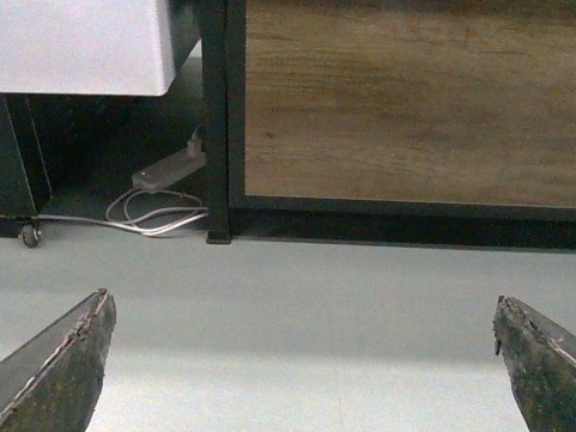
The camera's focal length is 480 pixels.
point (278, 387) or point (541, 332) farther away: point (278, 387)
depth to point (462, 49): 76 centimetres
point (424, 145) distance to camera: 85 centimetres
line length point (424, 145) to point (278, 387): 47 centimetres
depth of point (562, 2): 74 centimetres
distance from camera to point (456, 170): 87 centimetres
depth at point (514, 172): 89 centimetres
